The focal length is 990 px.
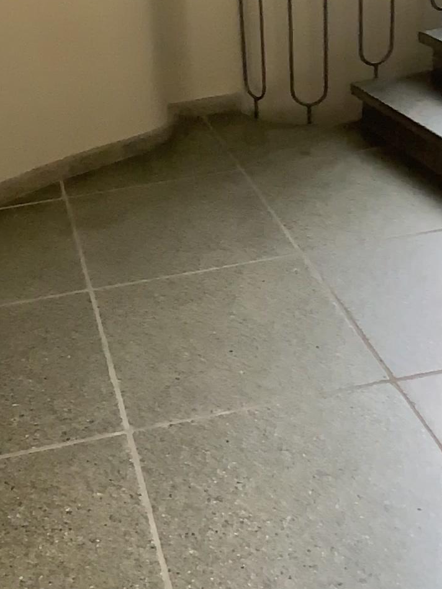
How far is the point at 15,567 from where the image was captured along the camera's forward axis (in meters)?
2.02

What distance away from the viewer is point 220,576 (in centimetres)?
198

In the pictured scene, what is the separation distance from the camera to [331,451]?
2.29 metres

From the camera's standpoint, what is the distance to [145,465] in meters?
2.29

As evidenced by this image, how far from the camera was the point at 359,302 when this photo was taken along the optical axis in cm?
285

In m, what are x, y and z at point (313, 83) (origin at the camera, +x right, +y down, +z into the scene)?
(0.40, -0.93, 4.34)

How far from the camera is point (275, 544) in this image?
6.71 ft

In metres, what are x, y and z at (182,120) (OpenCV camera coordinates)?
(-0.17, -0.75, 4.22)

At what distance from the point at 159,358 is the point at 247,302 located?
36cm

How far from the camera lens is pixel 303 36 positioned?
4.25 m

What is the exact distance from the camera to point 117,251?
3.22 metres

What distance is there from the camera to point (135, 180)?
3721mm

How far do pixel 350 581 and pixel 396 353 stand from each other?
806mm

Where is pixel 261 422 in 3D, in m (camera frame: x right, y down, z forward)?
(0.10, 0.31, 2.40)
